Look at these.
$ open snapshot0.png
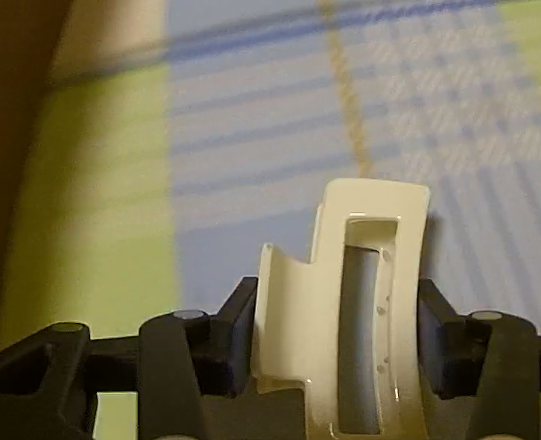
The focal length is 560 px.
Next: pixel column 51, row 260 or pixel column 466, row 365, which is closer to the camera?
Pixel column 466, row 365.
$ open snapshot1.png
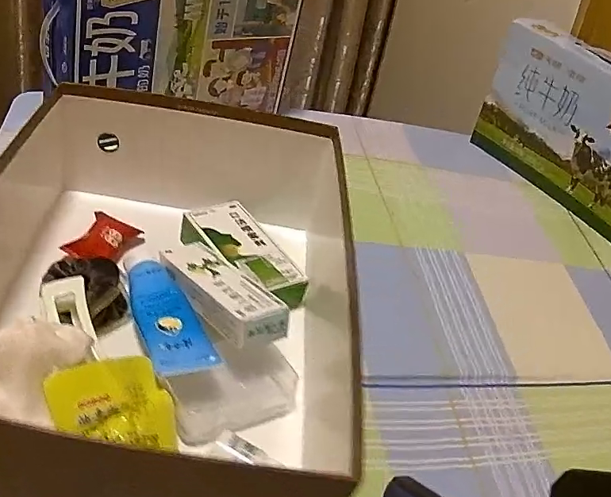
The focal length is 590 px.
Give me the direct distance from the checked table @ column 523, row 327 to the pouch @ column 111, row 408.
393 mm.
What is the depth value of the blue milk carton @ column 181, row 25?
573 mm.
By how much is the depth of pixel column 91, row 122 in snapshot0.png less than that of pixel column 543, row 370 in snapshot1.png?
291 mm.
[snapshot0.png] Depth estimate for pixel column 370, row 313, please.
145 mm.
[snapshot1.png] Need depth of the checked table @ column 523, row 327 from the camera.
541 mm.
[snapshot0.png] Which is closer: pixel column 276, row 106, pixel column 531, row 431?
Pixel column 531, row 431.
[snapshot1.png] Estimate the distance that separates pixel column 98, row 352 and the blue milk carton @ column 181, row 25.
356 mm.
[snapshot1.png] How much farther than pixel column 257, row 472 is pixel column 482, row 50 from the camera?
853 mm.
